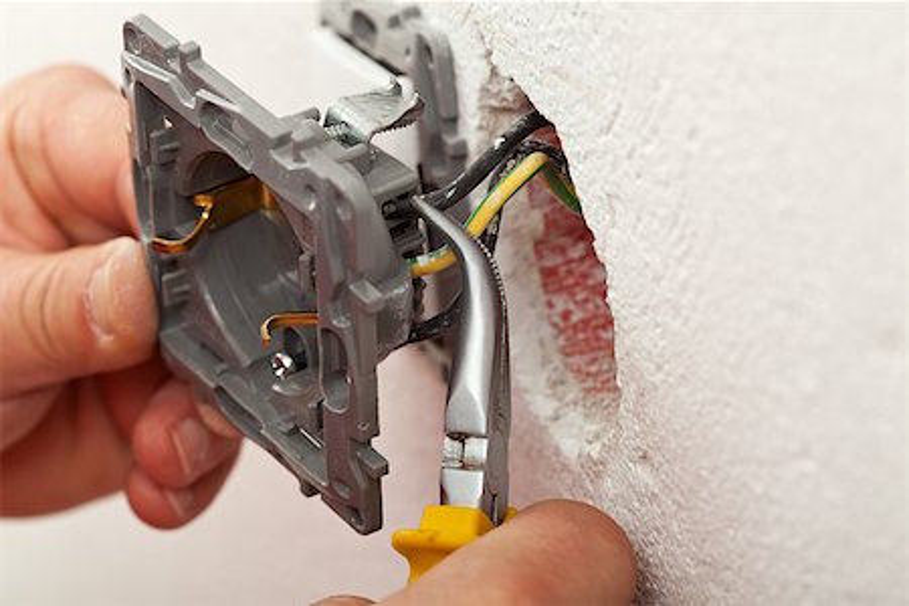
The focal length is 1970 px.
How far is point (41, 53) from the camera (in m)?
0.440
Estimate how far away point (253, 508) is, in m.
0.452
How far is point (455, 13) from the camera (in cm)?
30.9
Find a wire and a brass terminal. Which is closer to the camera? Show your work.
Wire: at (495, 207), depth ≈ 28.6 cm
Brass terminal: at (221, 211), depth ≈ 31.8 cm
Depths: 28.6 < 31.8
Closer to the camera: wire
